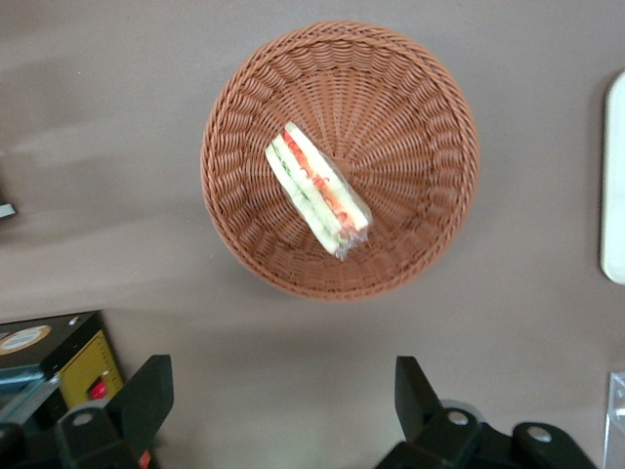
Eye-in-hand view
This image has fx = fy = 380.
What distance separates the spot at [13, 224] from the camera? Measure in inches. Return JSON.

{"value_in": 18.7}

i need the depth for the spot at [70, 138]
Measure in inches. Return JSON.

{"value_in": 17.3}

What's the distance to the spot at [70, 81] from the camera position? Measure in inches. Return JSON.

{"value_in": 16.6}

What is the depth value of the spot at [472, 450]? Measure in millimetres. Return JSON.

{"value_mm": 93}

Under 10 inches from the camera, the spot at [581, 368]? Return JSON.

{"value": false}

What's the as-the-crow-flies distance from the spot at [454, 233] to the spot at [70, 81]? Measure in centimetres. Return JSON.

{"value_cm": 45.8}

